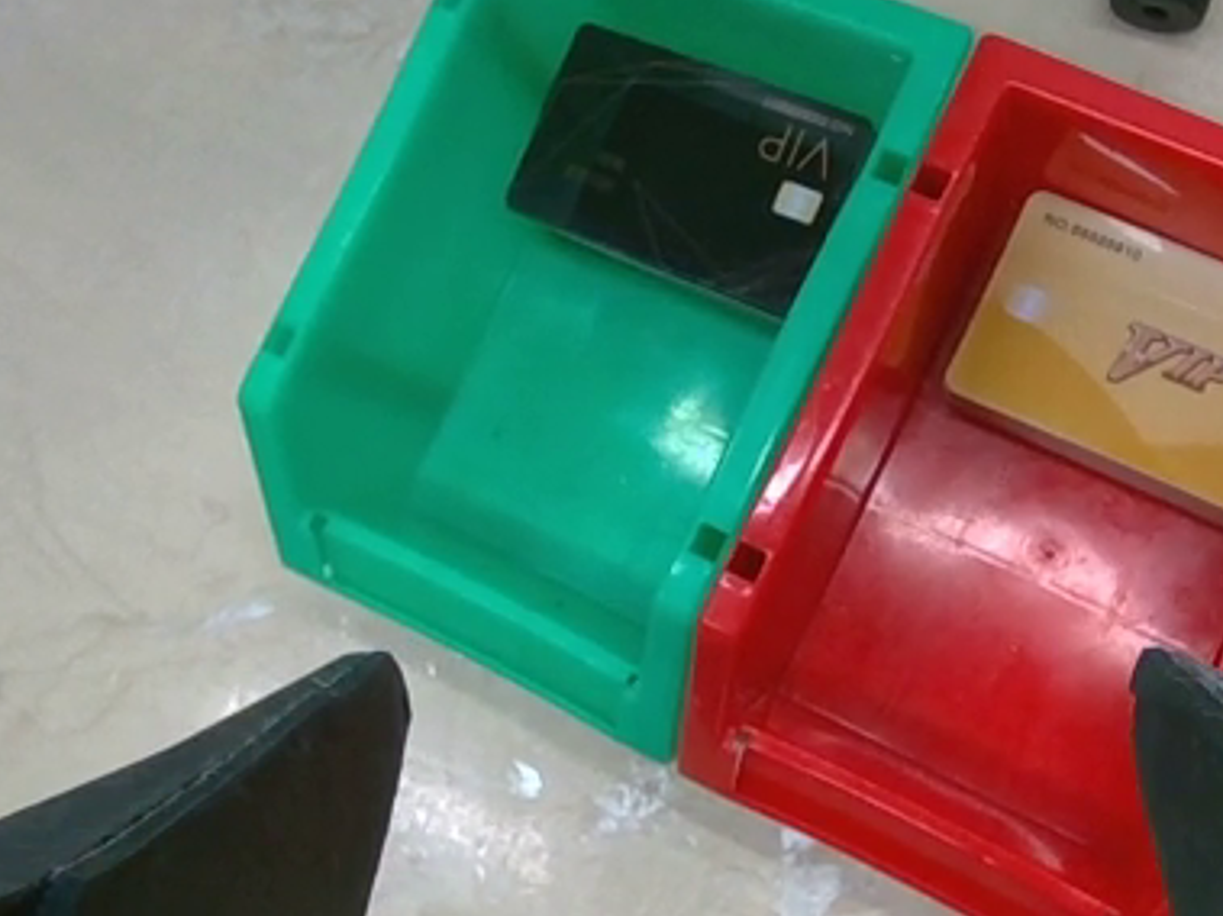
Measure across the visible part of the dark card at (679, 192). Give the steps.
Physical span ≈ 5.4 cm
Endpoints: (649, 269), (727, 71)
Span in the image = √((727 - 649)² + (269 - 71)²) = 213 px
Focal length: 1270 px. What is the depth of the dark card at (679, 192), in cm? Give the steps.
Distance = focal length · physical span / span in the image = 1270 · 5.4 / 213 = 32.2 cm
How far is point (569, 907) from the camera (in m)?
0.348
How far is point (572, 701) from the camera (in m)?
0.316
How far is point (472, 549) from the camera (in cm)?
35.1
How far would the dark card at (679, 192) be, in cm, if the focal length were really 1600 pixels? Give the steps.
Distance = focal length · physical span / span in the image = 1600 · 5.4 / 213 = 40.6 cm
